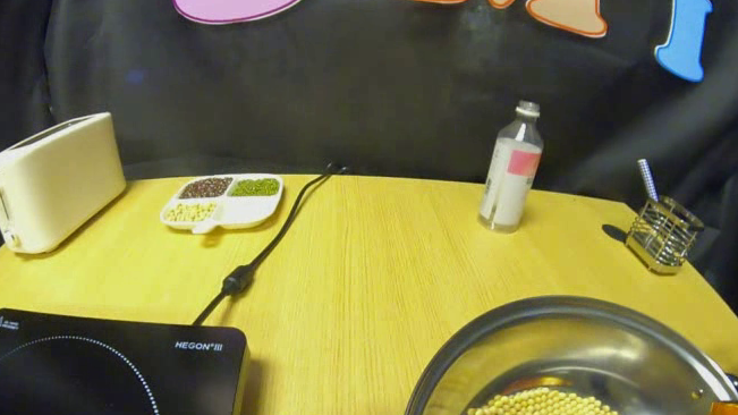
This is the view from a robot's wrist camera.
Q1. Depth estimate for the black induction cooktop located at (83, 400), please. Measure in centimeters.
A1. About 13.5 cm.

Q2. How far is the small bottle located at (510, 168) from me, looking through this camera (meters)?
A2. About 0.415 m.

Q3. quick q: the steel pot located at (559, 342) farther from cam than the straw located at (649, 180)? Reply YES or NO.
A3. NO.

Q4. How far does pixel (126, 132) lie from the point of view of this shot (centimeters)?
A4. About 60.6 cm.

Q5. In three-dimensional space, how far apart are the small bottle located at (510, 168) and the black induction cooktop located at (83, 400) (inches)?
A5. About 18.8 in.

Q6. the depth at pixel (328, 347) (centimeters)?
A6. About 26.1 cm.

